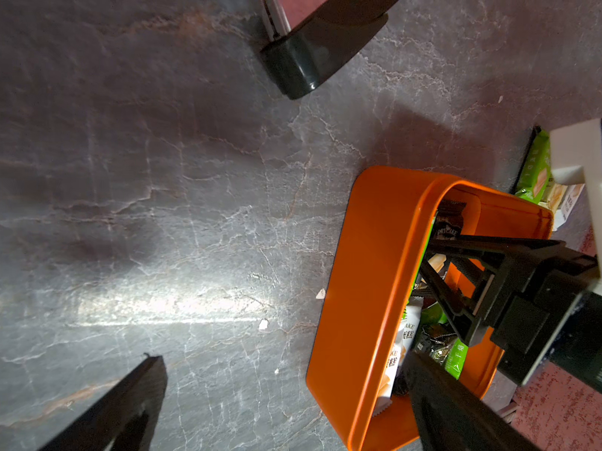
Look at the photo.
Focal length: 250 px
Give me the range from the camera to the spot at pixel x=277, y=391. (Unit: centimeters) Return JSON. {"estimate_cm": 19.7}
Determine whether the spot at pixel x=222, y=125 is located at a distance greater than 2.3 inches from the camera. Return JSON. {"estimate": true}
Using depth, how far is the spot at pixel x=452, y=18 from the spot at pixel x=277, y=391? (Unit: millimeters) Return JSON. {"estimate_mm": 292}
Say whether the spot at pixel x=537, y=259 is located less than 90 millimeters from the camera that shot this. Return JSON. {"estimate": false}
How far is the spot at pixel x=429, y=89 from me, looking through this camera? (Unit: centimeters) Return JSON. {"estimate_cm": 19.7}
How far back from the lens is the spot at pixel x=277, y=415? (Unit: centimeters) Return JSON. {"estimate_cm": 20.3}
